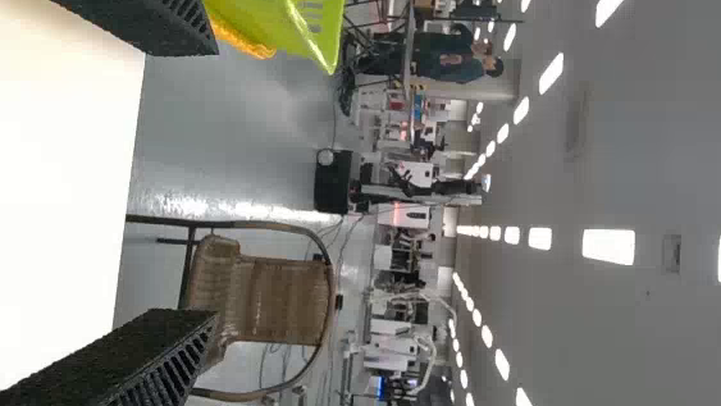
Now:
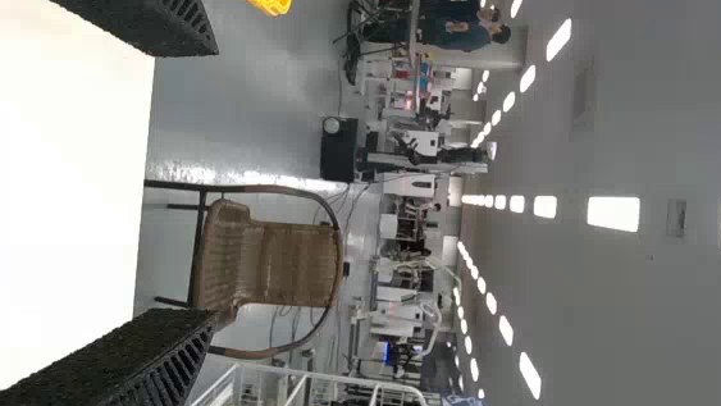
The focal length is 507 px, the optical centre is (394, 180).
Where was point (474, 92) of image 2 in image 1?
[468, 124]
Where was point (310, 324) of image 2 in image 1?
[301, 361]
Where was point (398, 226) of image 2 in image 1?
[393, 257]
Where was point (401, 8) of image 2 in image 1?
[396, 41]
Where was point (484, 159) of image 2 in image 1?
[479, 191]
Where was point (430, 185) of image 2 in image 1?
[425, 215]
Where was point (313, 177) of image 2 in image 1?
[306, 209]
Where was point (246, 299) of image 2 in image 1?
[234, 337]
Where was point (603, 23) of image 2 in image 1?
[595, 58]
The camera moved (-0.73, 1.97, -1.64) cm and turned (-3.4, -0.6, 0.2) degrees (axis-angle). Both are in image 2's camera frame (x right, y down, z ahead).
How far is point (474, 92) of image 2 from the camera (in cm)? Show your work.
Match in image 1: (468, 124)
Lens distortion: small
Without the rotation = (468, 124) rotated by (3.4, 0.6, -0.2) degrees = (474, 93)
Parallax in y = 93 - 92 = 1 px, too small to triangulate
Depth ≈ 863.4 cm
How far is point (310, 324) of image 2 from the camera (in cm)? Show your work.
Match in image 1: (301, 361)
Lens distortion: small
Without the rotation = (301, 361) rotated by (3.4, 0.6, -0.2) degrees = (309, 328)
Parallax in y = 328 - 324 = 4 px, too small to triangulate
Depth ≈ 490.1 cm
